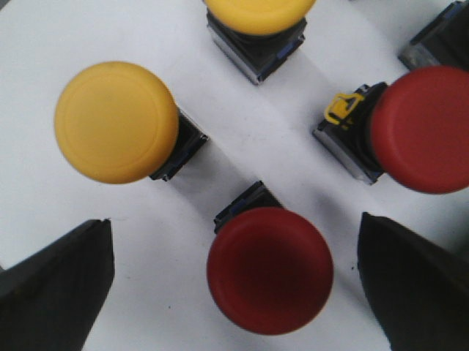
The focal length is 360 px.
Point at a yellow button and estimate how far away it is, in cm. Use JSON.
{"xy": [118, 120], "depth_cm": 10.9}
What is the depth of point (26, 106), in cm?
18.8
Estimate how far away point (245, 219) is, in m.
0.11
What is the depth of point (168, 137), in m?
0.11
